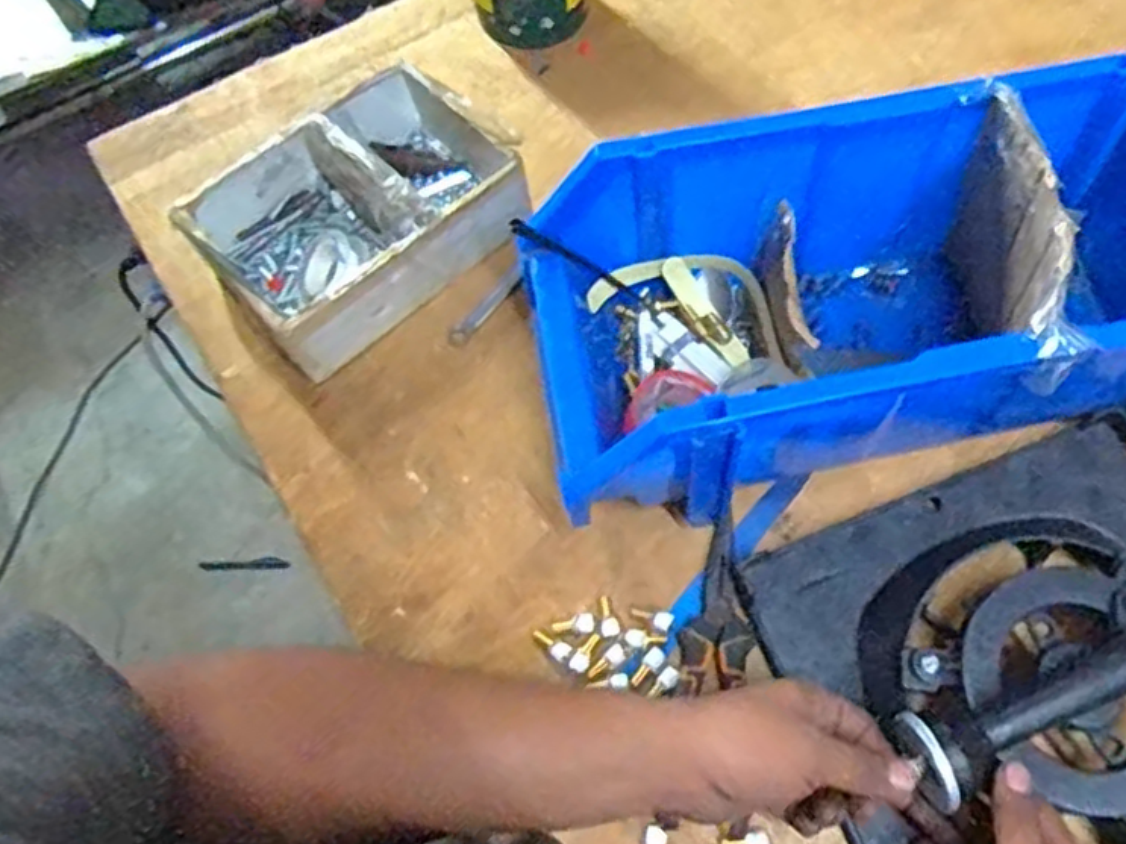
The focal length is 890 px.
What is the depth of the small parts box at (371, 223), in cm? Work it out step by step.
Edge pixels: (240, 301), (477, 120)
Real size ≈ 23.1 cm
Apparent size = √((477 − 240)² + (301 − 120)²) = 298 px
Depth = focal length × real size / apparent size = 890 × 23.1 / 298 = 69.0 cm
